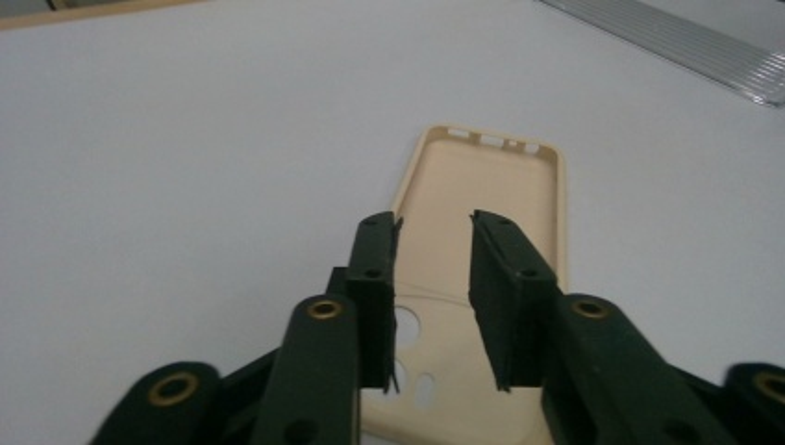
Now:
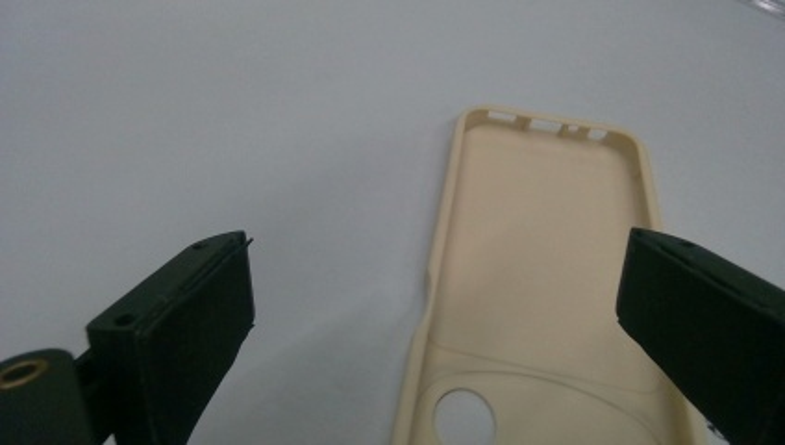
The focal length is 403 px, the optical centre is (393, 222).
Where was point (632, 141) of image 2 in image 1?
[555, 153]
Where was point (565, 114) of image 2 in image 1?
[508, 132]
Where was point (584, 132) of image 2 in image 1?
[521, 146]
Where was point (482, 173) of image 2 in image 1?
[437, 171]
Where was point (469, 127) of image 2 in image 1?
[431, 139]
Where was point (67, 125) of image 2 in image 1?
[133, 124]
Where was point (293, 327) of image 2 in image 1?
[283, 260]
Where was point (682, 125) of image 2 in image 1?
[601, 146]
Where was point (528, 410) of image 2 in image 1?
[446, 322]
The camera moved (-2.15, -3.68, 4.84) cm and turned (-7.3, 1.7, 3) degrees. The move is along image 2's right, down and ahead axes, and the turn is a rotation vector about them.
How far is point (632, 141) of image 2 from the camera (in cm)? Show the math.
In image 1: (555, 153)
Lens distortion: small
Without the rotation = (555, 153) rotated by (7.3, -1.7, -3) degrees = (541, 91)
Parallax in x = 541 - 632 = -91 px
Pixels from centre = 541 - 393 = 148 px
Depth = (focal length * move right - pixels from centre * move ahead) / parallax = (403 * (-2.15) - 148 * 4.84) / (-91) = (-866.45 - 716.32) / (-91) = -1582.77 / (-91) = 17.4 cm
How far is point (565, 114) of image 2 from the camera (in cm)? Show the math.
In image 1: (508, 132)
Lens distortion: small
Without the rotation = (508, 132) rotated by (7.3, -1.7, -3) degrees = (493, 71)
Parallax in x = 493 - 565 = -72 px
Pixels from centre = 493 - 393 = 100 px
Depth = (focal length * move right - pixels from centre * move ahead) / parallax = (403 * (-2.15) - 100 * 4.84) / (-72) = (-866.45 - 484) / (-72) = -1350.45 / (-72) = 18.8 cm
